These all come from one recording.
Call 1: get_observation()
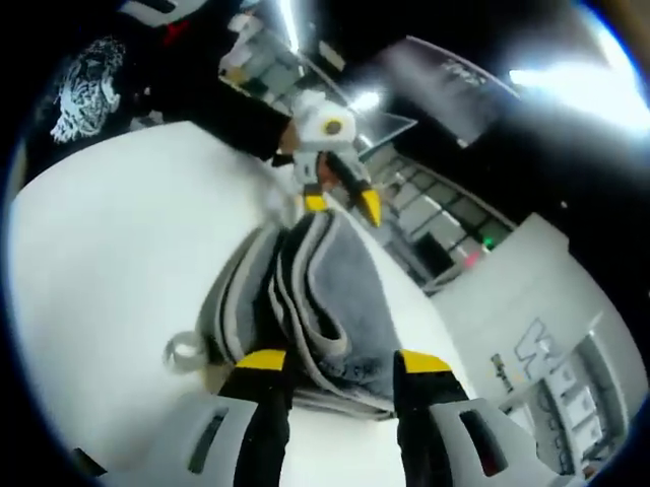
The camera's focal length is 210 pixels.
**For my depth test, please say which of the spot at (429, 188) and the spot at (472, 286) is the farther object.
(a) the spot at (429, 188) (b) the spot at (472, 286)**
(a) the spot at (429, 188)

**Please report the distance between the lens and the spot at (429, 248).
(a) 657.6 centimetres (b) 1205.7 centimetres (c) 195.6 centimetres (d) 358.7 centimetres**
(d) 358.7 centimetres

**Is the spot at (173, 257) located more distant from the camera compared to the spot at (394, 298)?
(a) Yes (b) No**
(b) No

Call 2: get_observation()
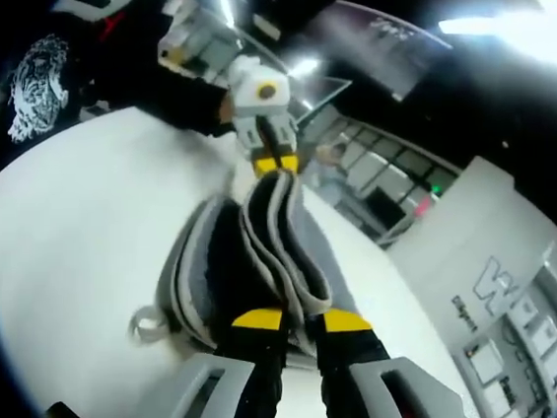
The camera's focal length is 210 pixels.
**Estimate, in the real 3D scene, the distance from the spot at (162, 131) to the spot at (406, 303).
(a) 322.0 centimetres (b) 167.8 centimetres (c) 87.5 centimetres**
(c) 87.5 centimetres

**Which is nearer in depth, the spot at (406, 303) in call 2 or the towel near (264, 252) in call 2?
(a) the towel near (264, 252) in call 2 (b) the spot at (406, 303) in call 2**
(a) the towel near (264, 252) in call 2

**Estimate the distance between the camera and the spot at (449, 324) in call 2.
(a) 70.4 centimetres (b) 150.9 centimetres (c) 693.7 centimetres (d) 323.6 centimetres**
(b) 150.9 centimetres

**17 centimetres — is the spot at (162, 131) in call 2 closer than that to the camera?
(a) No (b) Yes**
(a) No

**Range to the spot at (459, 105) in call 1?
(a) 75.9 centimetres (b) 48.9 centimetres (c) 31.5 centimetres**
(b) 48.9 centimetres

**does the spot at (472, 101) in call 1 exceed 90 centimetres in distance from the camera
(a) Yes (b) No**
(b) No

